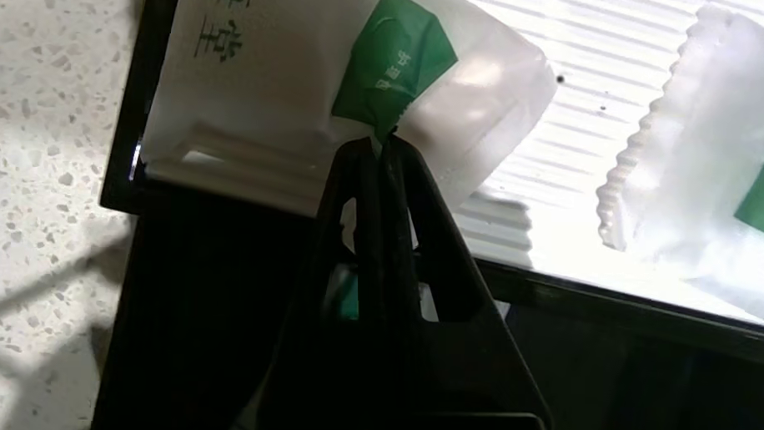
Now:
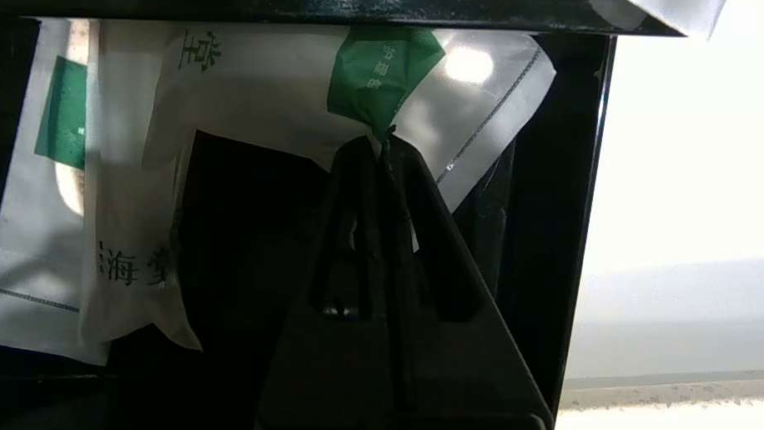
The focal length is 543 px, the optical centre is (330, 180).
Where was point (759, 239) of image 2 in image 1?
out of view
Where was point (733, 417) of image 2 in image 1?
out of view
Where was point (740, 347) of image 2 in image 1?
out of view
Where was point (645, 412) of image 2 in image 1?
out of view
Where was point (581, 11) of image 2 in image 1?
out of view
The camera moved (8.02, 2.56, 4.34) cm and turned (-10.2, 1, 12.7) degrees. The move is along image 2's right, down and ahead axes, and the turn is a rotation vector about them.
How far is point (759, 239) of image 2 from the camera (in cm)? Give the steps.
Same point in image 1: out of view, so can't triangulate
Estimated depth ≈ 34.4 cm
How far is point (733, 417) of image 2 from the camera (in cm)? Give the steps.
Same point in image 1: out of view, so can't triangulate
Estimated depth ≈ 21.9 cm
